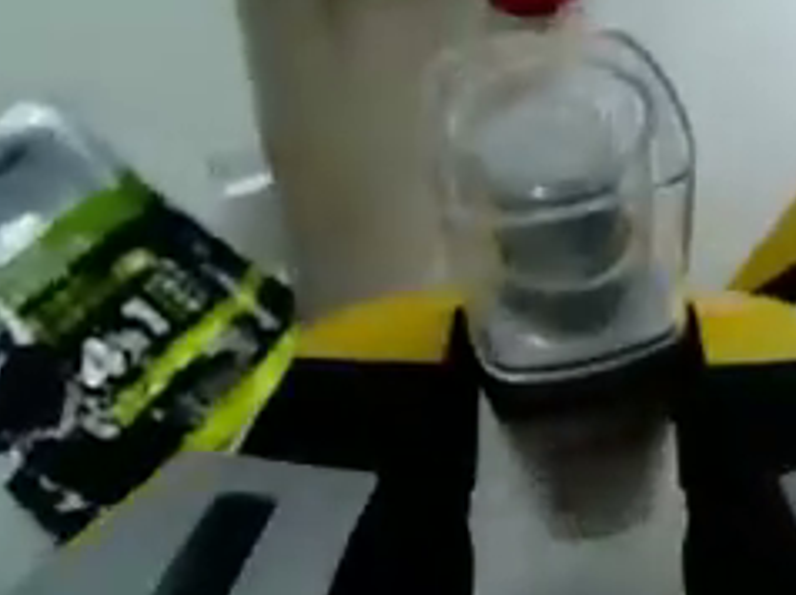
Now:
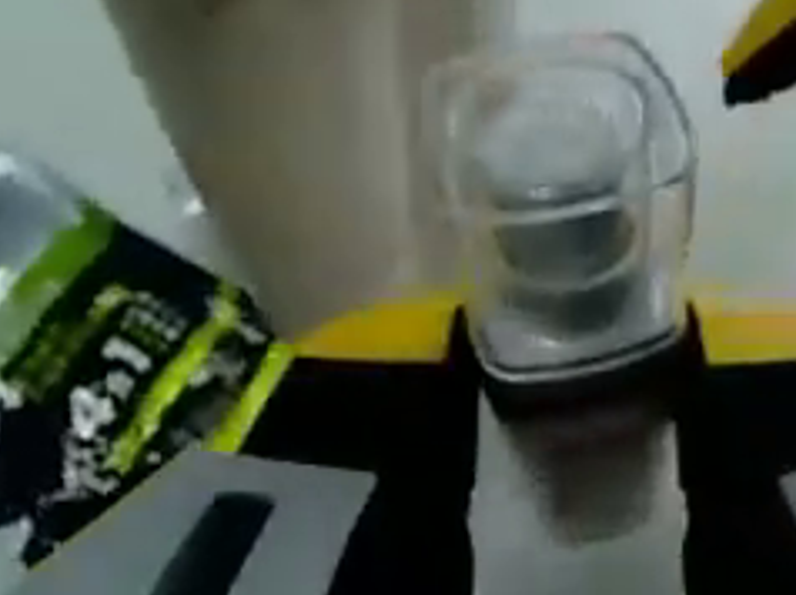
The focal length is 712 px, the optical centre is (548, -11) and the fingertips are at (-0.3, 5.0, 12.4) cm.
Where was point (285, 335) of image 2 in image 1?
[297, 327]
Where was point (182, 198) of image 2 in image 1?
[225, 181]
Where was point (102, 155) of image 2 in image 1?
[151, 127]
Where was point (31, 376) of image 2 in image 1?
[47, 319]
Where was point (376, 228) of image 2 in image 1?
[419, 231]
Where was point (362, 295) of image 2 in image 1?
[380, 292]
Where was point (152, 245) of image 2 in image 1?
[185, 220]
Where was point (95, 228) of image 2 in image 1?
[129, 195]
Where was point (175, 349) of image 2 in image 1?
[194, 319]
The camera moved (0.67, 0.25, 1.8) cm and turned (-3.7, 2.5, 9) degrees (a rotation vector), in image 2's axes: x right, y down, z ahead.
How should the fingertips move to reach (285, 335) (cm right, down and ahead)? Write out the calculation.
Match in image 1: (297, 327)
Lens distortion: too large to triangulate
Depth by eye ~ 13.7 cm
Right of the camera ~ -5.8 cm
Down from the camera ~ 7.7 cm
Offset = (right, down, depth) - fingertips = (-5.8, 7.7, 13.7) - (-0.3, 5.0, 12.4) = (-5.5, 2.7, 1.3) cm
Is that point where the fingertips would close? no
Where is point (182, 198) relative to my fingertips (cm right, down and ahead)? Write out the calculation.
Match in image 1: (225, 181)
Lens distortion: too large to triangulate
Depth by eye ~ 21.1 cm
Right of the camera ~ -12.4 cm
Down from the camera ~ 7.1 cm
Offset = (right, down, depth) - fingertips = (-12.4, 7.1, 21.1) - (-0.3, 5.0, 12.4) = (-12.1, 2.1, 8.7) cm
Is that point where the fingertips would close? no
